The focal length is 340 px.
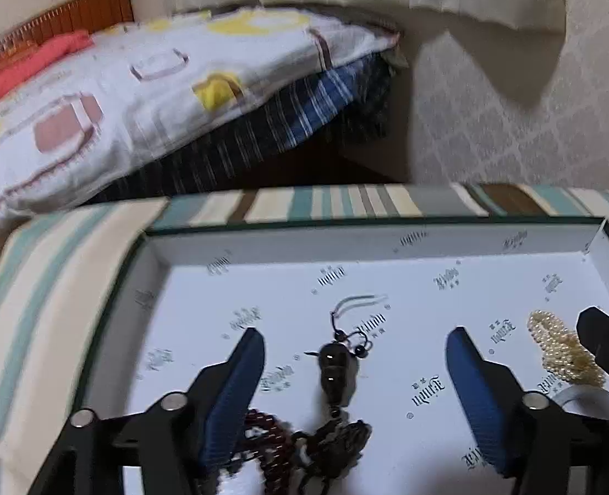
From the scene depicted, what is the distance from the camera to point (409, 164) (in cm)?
91.2

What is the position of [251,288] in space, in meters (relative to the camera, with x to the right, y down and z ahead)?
(-0.033, 0.025, 0.208)

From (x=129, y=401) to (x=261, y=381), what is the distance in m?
0.081

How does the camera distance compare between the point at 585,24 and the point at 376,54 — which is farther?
the point at 376,54

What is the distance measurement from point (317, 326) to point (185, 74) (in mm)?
532

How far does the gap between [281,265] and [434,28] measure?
69.6 cm

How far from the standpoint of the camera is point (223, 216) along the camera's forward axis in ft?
0.929

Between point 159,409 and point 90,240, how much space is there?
0.841 ft

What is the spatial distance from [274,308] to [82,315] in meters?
0.146

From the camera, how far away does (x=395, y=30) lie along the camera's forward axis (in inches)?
25.57

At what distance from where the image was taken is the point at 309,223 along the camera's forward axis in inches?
7.88

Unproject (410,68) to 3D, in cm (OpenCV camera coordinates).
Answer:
(24.6, -44.3, 71.6)

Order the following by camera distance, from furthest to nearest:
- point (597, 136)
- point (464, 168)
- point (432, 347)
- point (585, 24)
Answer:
point (464, 168)
point (597, 136)
point (585, 24)
point (432, 347)

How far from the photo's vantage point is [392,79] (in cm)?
77.3

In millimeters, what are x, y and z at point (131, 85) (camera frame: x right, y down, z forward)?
(-322, -284, 500)

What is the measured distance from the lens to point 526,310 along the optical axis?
0.561 feet

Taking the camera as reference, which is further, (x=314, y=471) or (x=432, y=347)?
(x=432, y=347)

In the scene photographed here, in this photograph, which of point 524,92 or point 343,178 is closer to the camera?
point 524,92

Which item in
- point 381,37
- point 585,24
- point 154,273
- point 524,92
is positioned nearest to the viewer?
point 154,273

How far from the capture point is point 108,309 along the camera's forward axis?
170mm

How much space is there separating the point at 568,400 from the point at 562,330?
0.040 m

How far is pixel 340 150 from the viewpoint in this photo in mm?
1061

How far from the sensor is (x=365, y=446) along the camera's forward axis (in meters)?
0.136
